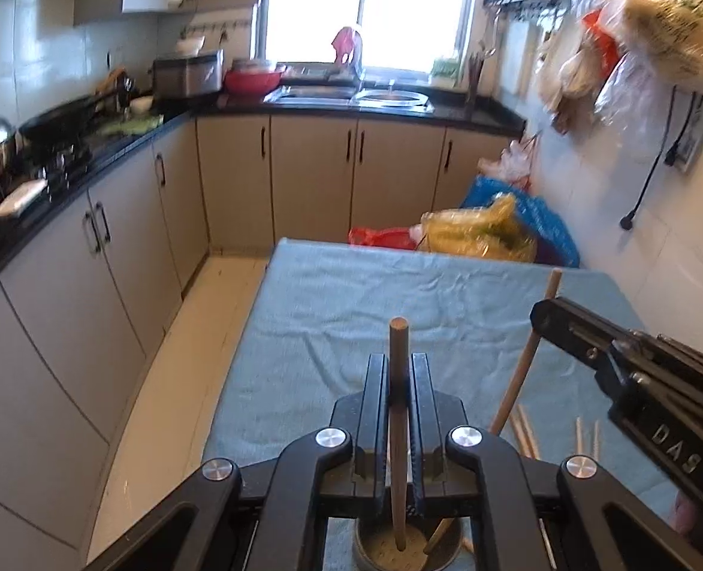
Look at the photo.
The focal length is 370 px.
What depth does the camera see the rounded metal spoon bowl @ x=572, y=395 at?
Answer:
No rounded metal spoon bowl in view.
Point to the blue cloth, then give the depth in cm.
Answer:
x=432, y=299, 58.5 cm
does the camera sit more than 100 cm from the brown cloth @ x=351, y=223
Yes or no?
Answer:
Can't see any brown cloth.
